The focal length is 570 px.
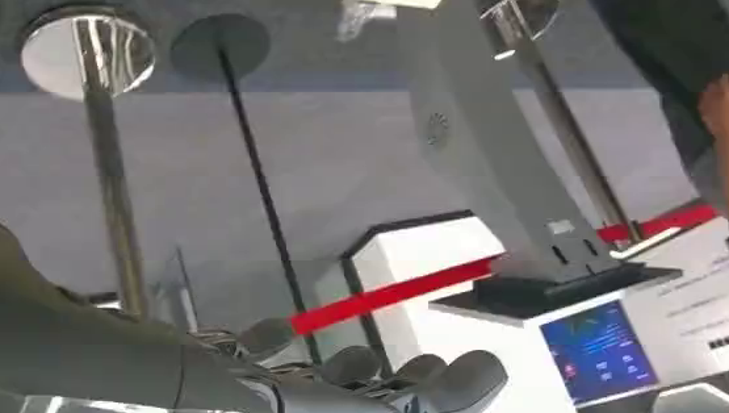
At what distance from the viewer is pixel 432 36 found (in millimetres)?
1420

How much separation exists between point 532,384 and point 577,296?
272.6 centimetres

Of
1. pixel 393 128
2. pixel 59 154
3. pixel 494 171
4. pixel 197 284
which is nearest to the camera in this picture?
pixel 494 171

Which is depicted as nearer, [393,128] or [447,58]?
[447,58]

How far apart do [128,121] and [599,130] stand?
265.6cm

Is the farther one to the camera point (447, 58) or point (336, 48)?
point (336, 48)

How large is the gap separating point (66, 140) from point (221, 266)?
1475 mm

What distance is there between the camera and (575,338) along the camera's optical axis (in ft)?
20.664

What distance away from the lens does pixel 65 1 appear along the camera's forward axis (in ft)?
4.391

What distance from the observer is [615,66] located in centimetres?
268.9

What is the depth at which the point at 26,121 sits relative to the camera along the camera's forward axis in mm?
1648

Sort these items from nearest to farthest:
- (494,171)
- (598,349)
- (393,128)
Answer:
(494,171) < (393,128) < (598,349)

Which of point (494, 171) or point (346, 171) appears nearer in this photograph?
point (494, 171)

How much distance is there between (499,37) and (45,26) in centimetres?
150.5

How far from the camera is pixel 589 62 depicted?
100.81 inches

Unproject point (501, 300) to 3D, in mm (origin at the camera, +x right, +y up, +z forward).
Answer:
(288, -199, 1192)

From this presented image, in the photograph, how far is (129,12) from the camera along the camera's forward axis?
1428mm

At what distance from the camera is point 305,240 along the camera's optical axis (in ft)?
10.801

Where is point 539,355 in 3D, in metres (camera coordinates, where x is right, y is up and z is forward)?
(1.154, -0.987, 3.714)

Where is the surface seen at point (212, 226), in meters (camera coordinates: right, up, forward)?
(-0.715, -0.097, 2.668)

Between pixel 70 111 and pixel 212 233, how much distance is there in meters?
1.157

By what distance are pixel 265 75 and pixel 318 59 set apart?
178mm

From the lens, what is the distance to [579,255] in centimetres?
122.7
